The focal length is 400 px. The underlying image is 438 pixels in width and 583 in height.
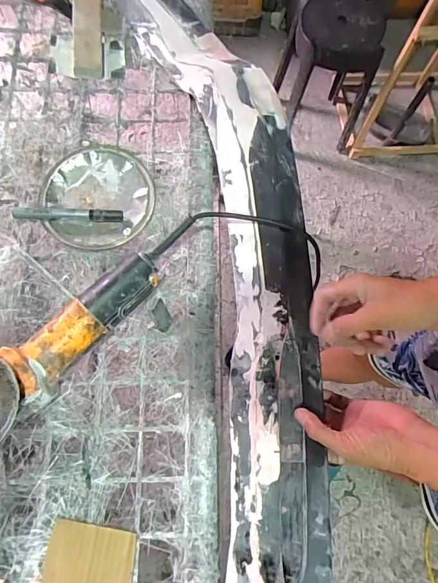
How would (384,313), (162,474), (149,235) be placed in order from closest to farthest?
(384,313)
(162,474)
(149,235)

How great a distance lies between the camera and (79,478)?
46.3cm

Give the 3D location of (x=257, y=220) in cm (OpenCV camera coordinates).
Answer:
(4.6, -8.6, 48.6)

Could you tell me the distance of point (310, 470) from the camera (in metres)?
0.425

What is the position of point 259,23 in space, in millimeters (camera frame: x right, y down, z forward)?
(174, -1141, 1717)

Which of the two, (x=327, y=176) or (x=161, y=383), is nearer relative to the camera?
(x=161, y=383)

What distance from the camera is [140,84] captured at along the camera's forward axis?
2.058 feet

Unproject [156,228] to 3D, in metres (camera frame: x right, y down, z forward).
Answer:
(-0.085, -0.087, 0.551)

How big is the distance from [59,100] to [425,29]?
99.2 cm

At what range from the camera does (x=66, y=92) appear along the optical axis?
0.616 meters

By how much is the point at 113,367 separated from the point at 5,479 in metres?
0.171

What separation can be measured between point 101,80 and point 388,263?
3.777 ft

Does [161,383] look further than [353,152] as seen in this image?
No

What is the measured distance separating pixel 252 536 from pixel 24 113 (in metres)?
0.633

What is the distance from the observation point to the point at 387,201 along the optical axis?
1507 mm

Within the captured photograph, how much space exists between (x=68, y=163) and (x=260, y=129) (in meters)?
0.269

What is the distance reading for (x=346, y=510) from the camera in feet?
3.686

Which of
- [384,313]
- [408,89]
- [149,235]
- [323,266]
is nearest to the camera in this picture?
[384,313]

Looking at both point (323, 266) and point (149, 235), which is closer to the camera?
point (149, 235)

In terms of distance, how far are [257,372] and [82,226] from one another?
0.305 m

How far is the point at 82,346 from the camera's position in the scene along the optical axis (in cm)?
45.7

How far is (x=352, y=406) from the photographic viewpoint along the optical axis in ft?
1.519

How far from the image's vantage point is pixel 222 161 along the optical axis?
1.756 ft
